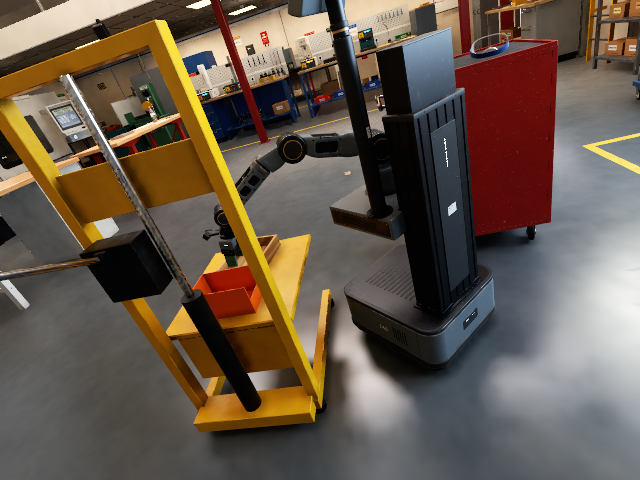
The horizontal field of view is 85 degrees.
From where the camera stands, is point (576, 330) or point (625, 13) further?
point (625, 13)

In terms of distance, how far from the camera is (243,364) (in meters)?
1.35

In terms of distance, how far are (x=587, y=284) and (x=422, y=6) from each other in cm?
638.4

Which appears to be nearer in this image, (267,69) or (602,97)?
(602,97)

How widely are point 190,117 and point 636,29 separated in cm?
582.5

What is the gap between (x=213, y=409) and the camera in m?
1.40

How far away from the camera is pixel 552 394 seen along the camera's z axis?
1.19 metres

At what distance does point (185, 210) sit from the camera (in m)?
4.16

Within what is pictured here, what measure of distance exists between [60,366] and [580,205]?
325.8 cm

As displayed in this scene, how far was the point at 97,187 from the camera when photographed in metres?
0.98

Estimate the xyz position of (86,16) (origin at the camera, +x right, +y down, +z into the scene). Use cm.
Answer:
(-354.4, -339.3, 531.4)

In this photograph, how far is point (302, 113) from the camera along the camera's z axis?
8.20m

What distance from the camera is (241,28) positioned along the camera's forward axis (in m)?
9.47

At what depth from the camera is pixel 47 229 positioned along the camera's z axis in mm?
3595

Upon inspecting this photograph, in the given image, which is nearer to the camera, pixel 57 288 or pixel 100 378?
pixel 100 378

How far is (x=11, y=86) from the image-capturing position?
83.9 centimetres

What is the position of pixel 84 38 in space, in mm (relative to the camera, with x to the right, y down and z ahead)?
(-4164, -3563, 6189)

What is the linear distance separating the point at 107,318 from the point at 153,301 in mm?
333

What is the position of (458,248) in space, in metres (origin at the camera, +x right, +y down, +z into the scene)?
(0.491, 0.030, 1.240)

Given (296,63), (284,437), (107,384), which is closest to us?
(284,437)

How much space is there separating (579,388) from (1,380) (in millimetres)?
3034

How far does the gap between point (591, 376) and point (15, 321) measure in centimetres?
377.4

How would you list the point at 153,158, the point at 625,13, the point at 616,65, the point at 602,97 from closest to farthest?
the point at 153,158, the point at 602,97, the point at 625,13, the point at 616,65
